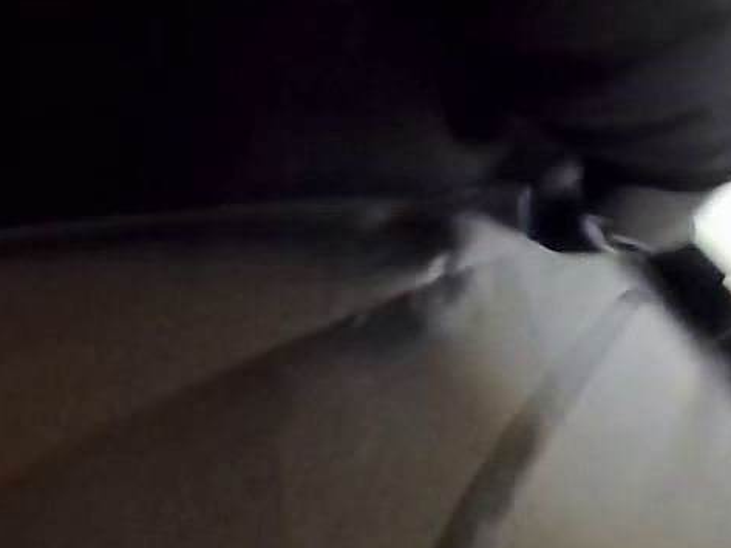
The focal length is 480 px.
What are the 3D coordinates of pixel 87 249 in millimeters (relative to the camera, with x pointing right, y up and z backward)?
(-39, 4, -66)

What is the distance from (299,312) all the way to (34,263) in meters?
0.04

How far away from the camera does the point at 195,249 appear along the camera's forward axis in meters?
0.07

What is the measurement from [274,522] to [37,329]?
5.4cm

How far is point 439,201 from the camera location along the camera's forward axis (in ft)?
0.34

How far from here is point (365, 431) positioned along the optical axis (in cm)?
10.3

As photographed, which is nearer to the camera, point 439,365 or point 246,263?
point 246,263

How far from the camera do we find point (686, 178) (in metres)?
0.10

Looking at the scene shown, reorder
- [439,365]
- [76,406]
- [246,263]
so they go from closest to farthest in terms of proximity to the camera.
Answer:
[76,406]
[246,263]
[439,365]

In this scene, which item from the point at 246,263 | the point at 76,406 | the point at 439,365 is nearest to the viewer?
the point at 76,406

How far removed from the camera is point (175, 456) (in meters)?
0.06

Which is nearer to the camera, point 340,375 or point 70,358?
point 70,358

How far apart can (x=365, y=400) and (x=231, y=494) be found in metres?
0.03

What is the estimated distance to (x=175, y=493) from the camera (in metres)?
0.07

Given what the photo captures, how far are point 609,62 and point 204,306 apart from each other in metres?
0.09

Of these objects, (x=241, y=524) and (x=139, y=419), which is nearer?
(x=139, y=419)

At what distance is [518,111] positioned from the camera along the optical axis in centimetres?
9.3

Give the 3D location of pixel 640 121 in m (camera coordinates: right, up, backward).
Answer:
(0.050, 0.028, -0.093)

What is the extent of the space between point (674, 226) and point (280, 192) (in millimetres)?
84

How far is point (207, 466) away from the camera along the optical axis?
0.06 m

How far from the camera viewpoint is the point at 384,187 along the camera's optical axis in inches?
3.83

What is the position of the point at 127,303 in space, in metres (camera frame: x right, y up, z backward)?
(-0.034, -0.004, -0.066)
